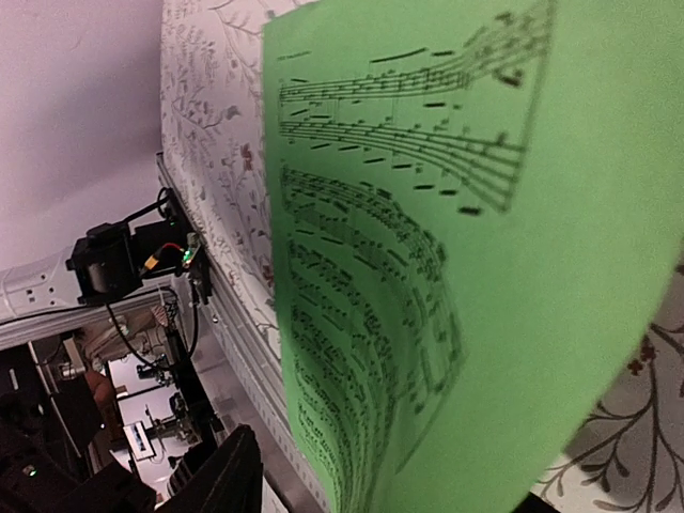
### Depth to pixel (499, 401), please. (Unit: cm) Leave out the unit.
10.2

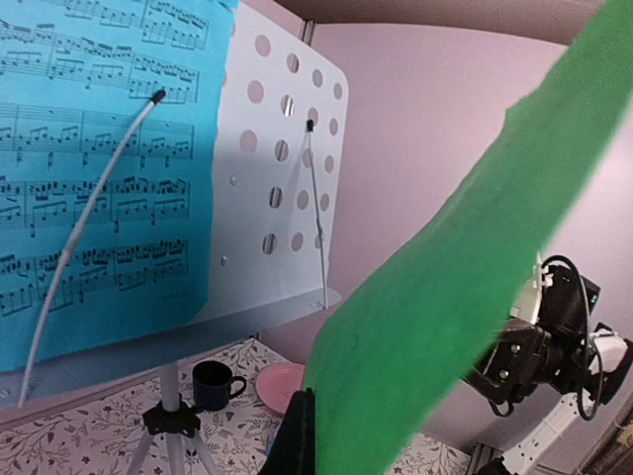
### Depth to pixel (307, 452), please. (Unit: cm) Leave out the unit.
6.4

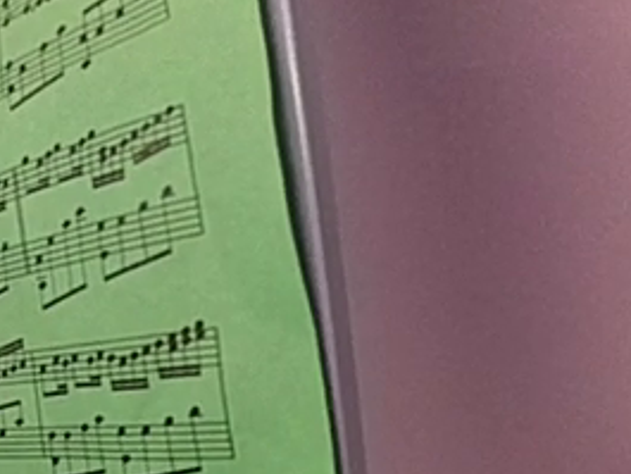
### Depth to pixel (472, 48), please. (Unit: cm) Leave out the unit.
54.0

